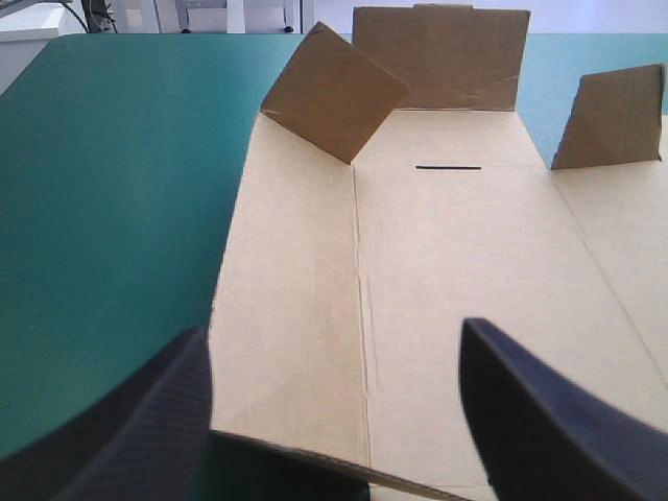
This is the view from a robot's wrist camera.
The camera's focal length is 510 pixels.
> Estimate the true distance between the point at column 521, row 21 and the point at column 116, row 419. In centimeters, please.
around 54.0 cm
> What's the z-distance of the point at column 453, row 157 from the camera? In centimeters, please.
around 49.8 cm
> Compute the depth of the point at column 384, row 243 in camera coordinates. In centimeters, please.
around 40.0 cm
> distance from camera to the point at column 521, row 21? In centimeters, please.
around 51.5 cm
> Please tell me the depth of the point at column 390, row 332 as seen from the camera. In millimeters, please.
around 335 mm
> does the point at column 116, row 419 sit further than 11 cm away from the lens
no
